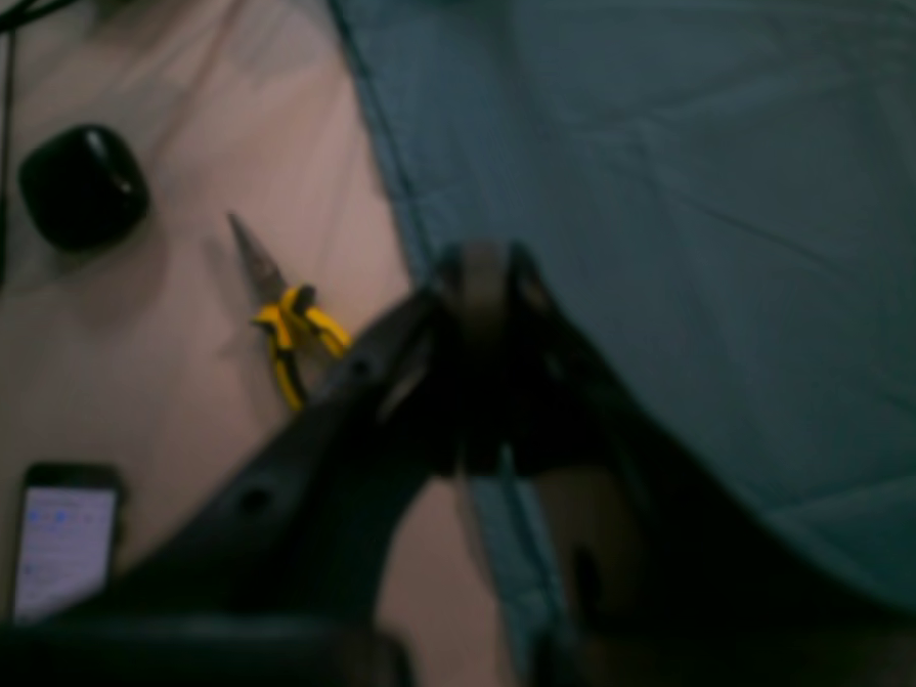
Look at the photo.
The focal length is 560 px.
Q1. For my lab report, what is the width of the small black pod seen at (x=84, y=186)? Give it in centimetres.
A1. 7.6 cm

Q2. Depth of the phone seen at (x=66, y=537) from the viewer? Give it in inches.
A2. 14.9 in

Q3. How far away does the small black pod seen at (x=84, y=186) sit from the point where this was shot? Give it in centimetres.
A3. 37.5 cm

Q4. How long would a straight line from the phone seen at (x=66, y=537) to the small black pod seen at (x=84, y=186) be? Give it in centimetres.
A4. 24.1 cm

